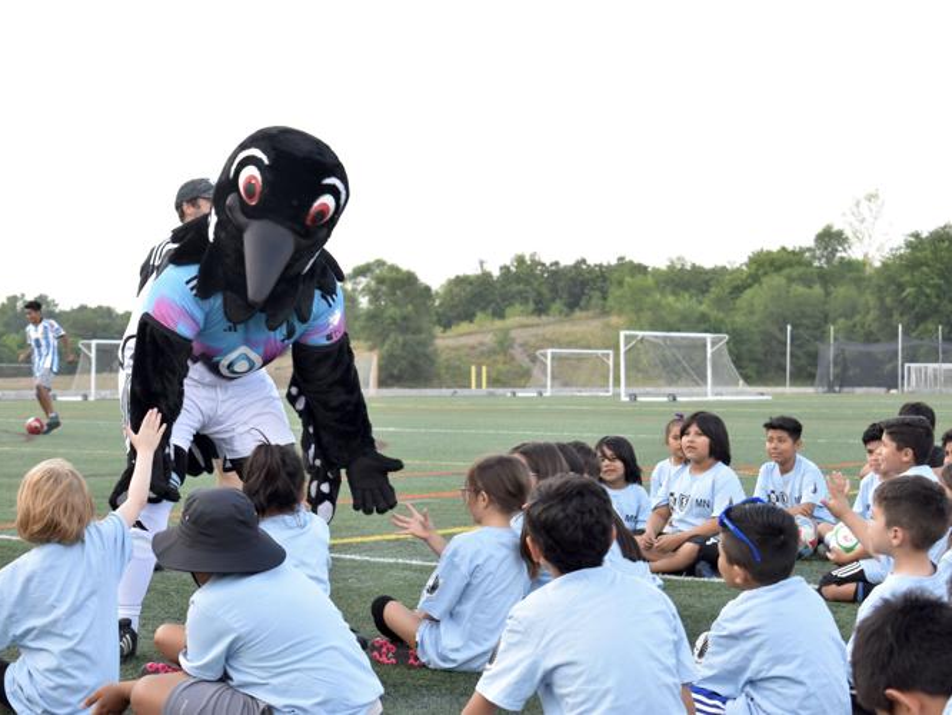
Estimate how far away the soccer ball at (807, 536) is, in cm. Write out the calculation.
Edge pixels: (802, 516), (807, 557)
Real size ≈ 24.8 cm
Size in pixels = √((807 - 802)² + (557 - 516)²) = 41 px
Focal length ≈ 1470 px
Distance from the camera = focal length × real size / size in pixels = 1470 × 24.8 / 41 = 889.2 cm
